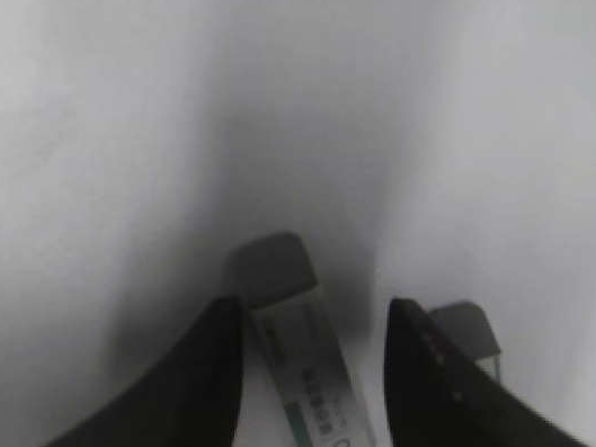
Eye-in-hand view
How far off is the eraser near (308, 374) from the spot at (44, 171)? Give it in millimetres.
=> Estimated: 67 mm.
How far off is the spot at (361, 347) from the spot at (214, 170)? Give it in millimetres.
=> Estimated: 55 mm.
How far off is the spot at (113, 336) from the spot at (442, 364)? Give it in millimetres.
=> Estimated: 68 mm.
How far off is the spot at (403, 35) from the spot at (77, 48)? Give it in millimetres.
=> Estimated: 63 mm.
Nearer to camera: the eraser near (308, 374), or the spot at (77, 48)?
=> Should be the spot at (77, 48).
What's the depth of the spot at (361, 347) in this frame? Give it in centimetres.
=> The spot at (361, 347) sits about 13.3 cm away.
